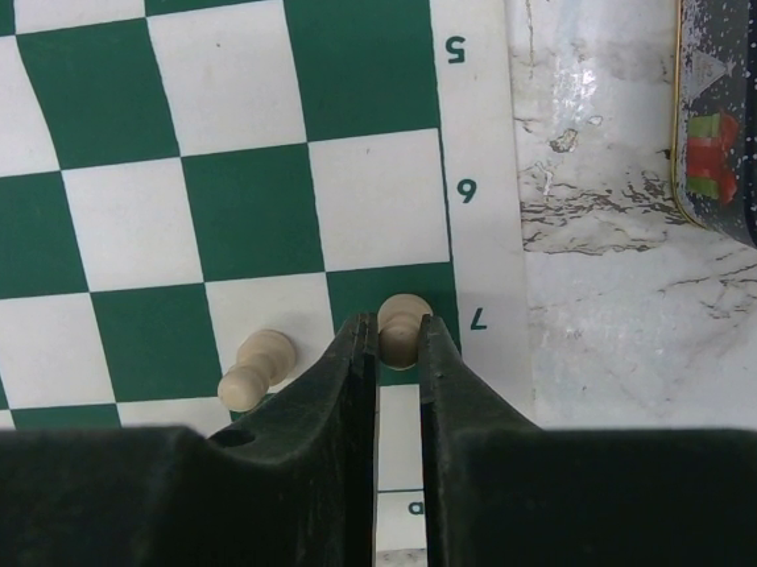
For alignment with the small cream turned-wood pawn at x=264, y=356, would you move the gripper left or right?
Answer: Left, that's it.
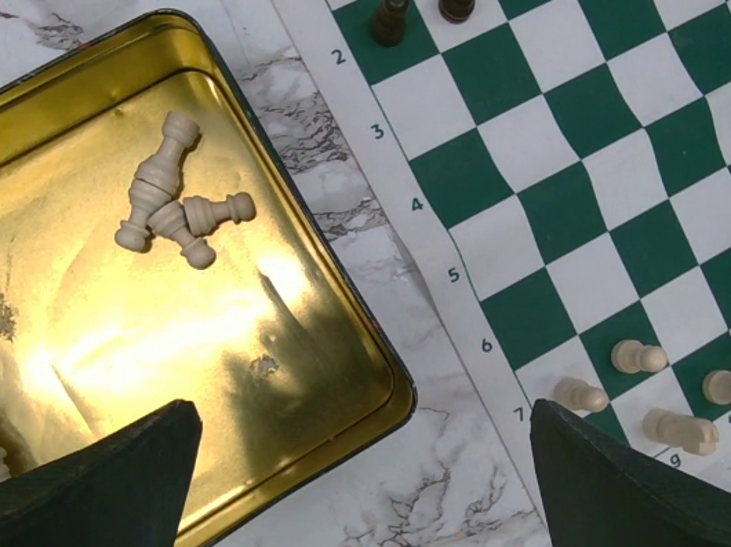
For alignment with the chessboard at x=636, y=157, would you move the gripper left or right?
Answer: Right, that's it.
